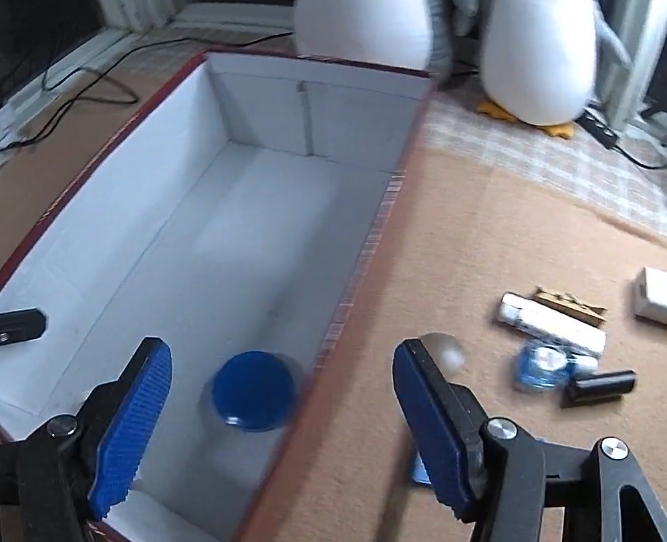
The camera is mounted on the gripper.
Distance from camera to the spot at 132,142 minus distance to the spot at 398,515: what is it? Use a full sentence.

The offset in depth of the spot at 132,142 relative to the spot at 398,515 is 0.047 m.

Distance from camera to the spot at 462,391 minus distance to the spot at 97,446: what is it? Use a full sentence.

The offset in depth of the spot at 462,391 relative to the spot at 97,446 is 0.027 m.

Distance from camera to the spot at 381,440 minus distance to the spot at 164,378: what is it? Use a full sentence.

The offset in depth of the spot at 381,440 relative to the spot at 164,378 is 0.126 m.

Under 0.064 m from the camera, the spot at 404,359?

no

